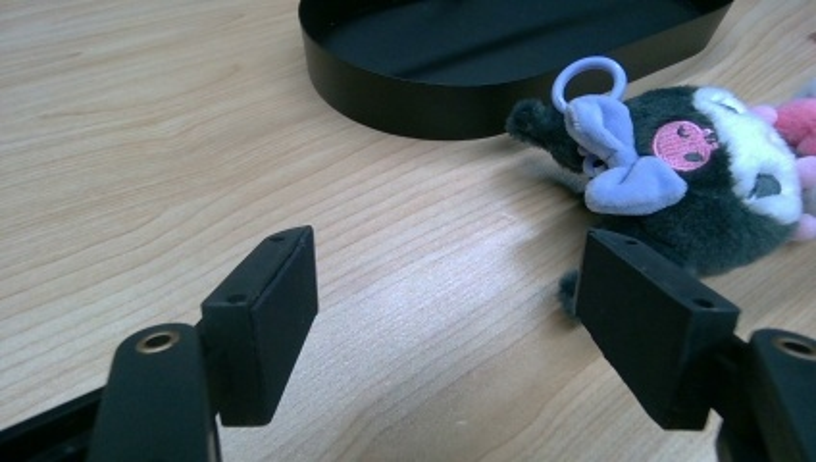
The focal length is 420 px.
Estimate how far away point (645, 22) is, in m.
0.287
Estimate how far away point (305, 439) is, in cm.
12.0
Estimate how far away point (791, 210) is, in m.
0.131
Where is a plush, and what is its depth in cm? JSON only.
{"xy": [691, 183], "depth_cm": 13.2}
